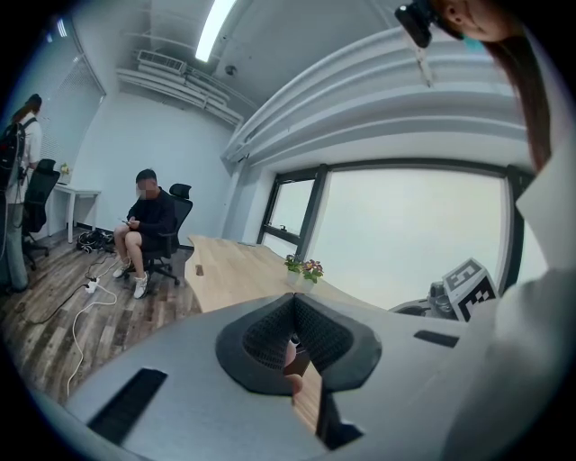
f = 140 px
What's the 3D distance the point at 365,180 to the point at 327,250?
roughly 75 centimetres
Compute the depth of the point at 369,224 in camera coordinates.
roughly 103 centimetres
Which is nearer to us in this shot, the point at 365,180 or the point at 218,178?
the point at 365,180
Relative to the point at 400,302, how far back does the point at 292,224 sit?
roughly 95 centimetres
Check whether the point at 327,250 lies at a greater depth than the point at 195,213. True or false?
false
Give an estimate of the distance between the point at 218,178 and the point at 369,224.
roughly 263 centimetres
